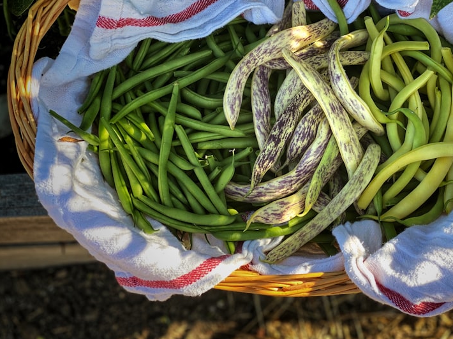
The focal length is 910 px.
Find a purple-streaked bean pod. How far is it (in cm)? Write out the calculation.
Pixel: (330, 111)
Opposite edges: (286, 49), (359, 162)
Span in the image = sqrt((359 - 286)^2 + (162 - 49)^2) = 135 px
Physical span ≈ 11.8 cm
Depth = focal length * physical span / span in the image = 910 * 11.8 / 135 = 79.5 cm
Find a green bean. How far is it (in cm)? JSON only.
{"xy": [448, 139], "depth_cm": 80.0}
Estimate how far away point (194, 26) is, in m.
0.824
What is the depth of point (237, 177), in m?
0.833
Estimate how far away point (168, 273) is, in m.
0.774
